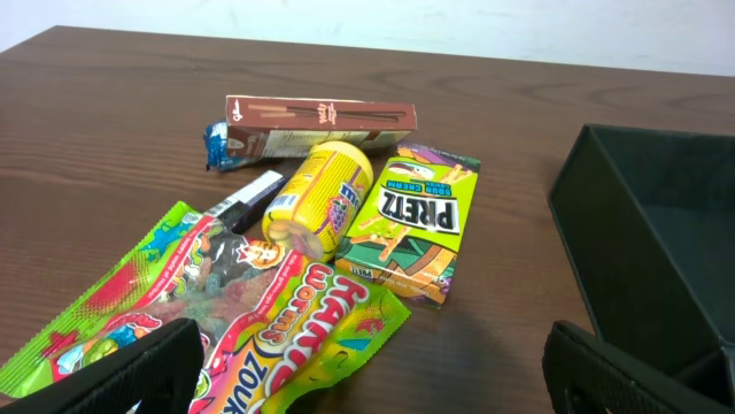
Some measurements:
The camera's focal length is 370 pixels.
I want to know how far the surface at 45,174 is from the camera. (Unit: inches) Close to 13.2 in.
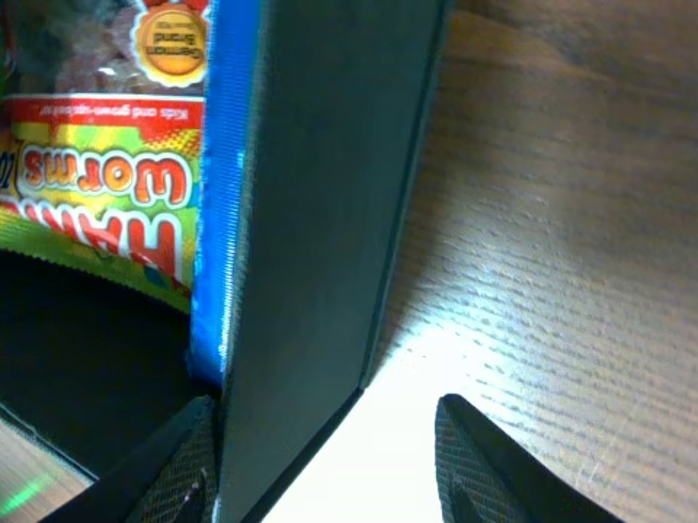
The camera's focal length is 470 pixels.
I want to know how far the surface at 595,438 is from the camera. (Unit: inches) Close to 5.4 in.
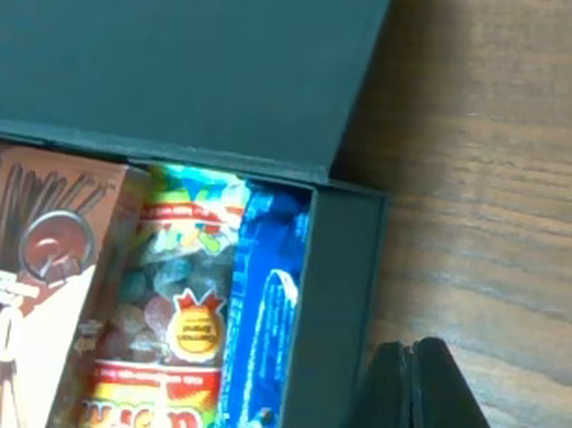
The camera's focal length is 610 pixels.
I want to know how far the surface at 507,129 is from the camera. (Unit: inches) Close to 10.0 in.
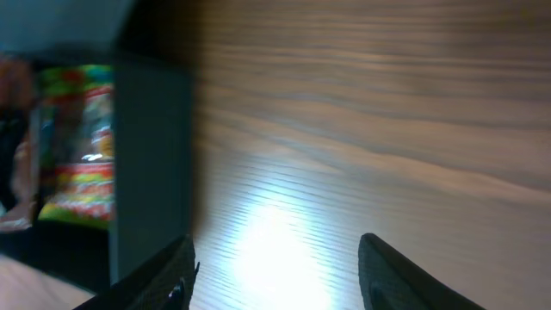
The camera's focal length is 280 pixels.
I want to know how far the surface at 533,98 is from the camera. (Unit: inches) Close to 6.4 in.
